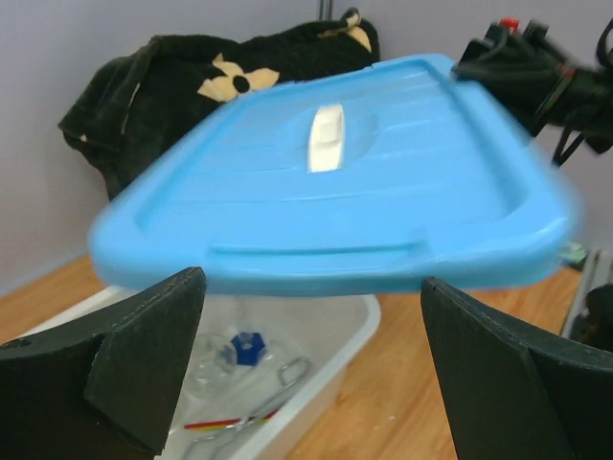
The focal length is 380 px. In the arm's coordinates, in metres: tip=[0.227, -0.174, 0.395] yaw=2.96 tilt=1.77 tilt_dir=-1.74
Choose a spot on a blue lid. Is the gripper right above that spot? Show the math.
Blue lid: at (442, 191)
Going straight down, the gripper lands at: (310, 280)
Offset right in the image ≈ 0.065 m
Offset up in the image ≈ 0.059 m
Image right, in the arm's axes = (cos(yaw), sin(yaw)) = (cos(2.96), sin(2.96)) = (-0.984, 0.181)
Image up, in the arm's axes = (-sin(yaw), cos(yaw)) = (-0.181, -0.984)
Move = offset right × image right + offset up × image up = 0.065 × (-0.984, 0.181) + 0.059 × (-0.181, -0.984) = (-0.075, -0.046) m
Goal = tip + move = (0.227, -0.174) + (-0.075, -0.046) = (0.152, -0.220) m
Length of the move = √((-0.075)² + (-0.046)²) = 0.088 m
Lined up (within 0.02 m)? 0.088 ≥ 0.02, so no
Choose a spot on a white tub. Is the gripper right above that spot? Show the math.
White tub: at (329, 328)
Going straight down, the gripper lands at: (310, 280)
Offset right in the image ≈ 0.027 m
Offset up in the image ≈ 0.202 m (measured in the arm's xy plane; from this camera angle, the point appears below the landing spot)
Image right, in the arm's axes = (cos(yaw), sin(yaw)) = (cos(2.96), sin(2.96)) = (-0.984, 0.181)
Image up, in the arm's axes = (-sin(yaw), cos(yaw)) = (-0.181, -0.984)
Move = offset right × image right + offset up × image up = 0.027 × (-0.984, 0.181) + 0.202 × (-0.181, -0.984) = (-0.063, -0.194) m
Goal = tip + move = (0.227, -0.174) + (-0.063, -0.194) = (0.164, -0.368) m
Length of the move = √((-0.063)² + (-0.194)²) = 0.204 m
Lined up (within 0.02 m)? 0.204 ≥ 0.02, so no
